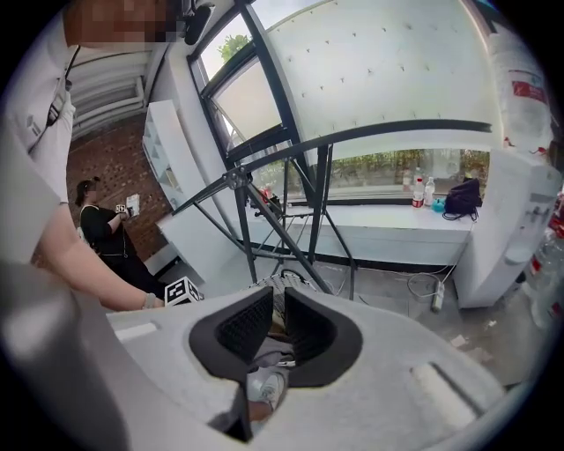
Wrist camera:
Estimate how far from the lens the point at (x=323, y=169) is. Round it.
1 ft or so.
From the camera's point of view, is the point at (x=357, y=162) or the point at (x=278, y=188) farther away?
My answer is the point at (x=278, y=188).
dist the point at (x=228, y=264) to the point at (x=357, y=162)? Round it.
5 ft
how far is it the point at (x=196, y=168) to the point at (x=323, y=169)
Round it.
The distance is about 5 ft.
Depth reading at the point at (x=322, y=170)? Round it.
1 ft, roughly.
